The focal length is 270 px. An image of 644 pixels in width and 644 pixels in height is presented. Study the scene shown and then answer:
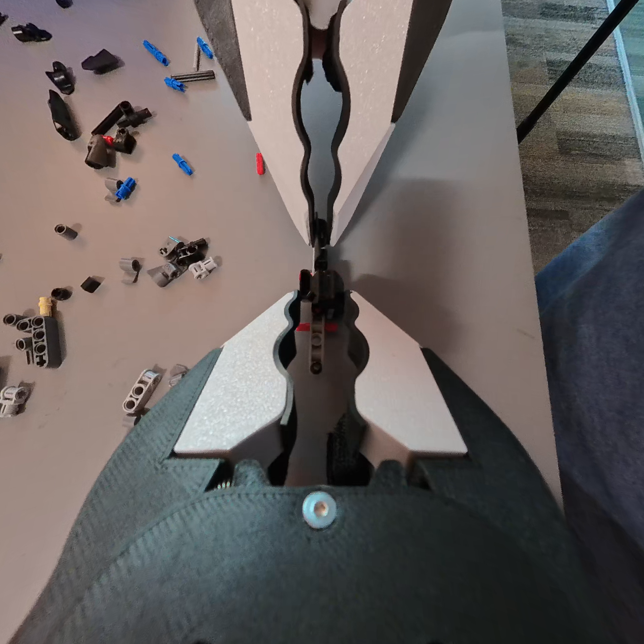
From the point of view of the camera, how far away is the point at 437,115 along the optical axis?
0.665 ft

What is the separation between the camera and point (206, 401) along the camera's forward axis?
0.07 metres

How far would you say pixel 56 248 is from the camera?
0.563 feet

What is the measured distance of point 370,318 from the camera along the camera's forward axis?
109mm

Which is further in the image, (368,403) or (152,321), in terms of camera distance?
(152,321)

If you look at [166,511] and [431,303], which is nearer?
[166,511]

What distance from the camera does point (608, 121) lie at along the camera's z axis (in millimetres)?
1494

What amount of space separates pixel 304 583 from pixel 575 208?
1.95 metres

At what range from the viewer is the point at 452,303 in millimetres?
171

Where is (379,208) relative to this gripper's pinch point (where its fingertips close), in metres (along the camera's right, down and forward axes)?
(0.039, -0.062, 0.033)

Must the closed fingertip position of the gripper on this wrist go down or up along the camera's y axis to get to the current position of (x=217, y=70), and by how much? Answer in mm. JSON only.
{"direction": "up", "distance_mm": 177}

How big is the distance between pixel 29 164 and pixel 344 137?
8.69 inches

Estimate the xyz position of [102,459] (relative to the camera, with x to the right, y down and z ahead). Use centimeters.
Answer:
(-11.8, 7.4, 14.6)

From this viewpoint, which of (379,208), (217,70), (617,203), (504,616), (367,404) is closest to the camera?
(504,616)

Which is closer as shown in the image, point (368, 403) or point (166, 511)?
point (166, 511)

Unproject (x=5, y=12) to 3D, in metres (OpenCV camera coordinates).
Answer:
(-0.249, -0.243, 0.213)

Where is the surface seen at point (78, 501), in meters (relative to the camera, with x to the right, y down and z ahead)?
(-0.127, 0.094, 0.141)

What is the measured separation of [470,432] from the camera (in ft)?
0.22

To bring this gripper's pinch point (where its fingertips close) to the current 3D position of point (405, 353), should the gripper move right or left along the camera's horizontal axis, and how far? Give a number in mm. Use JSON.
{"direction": "right", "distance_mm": 28}

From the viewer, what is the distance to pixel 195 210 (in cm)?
18.1

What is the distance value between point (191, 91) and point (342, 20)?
162mm

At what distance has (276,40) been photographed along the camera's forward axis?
0.327 feet

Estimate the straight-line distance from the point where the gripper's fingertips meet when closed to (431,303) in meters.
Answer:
0.07

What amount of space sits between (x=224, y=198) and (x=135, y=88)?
0.12 m

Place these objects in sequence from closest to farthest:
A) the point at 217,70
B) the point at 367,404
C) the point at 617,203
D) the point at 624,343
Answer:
1. the point at 367,404
2. the point at 624,343
3. the point at 217,70
4. the point at 617,203

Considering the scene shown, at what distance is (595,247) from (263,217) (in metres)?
0.24

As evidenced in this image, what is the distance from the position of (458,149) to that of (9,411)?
322mm
